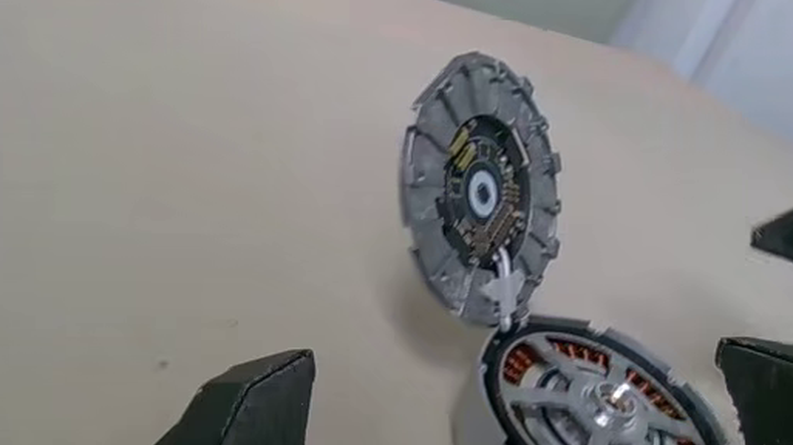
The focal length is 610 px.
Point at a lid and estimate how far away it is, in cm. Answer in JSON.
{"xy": [481, 206], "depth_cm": 20.7}
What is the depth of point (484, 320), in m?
0.20
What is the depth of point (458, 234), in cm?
19.5
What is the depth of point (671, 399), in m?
0.21
